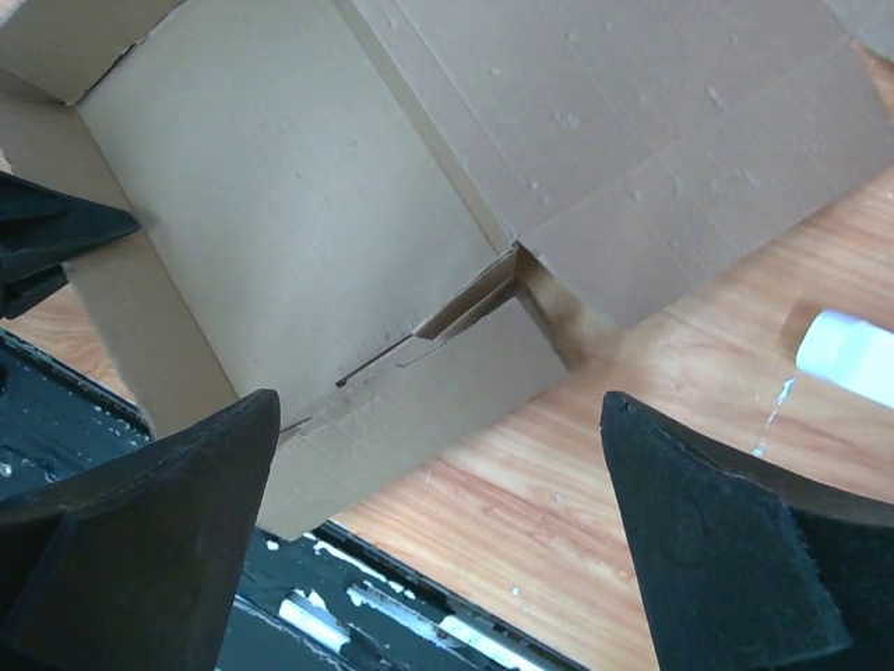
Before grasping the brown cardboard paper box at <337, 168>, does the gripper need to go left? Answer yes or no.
Yes

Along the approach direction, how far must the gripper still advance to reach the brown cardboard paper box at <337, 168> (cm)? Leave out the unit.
19.6

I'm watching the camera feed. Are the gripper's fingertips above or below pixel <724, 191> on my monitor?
Below

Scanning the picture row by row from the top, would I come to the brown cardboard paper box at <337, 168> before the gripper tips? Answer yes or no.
Yes

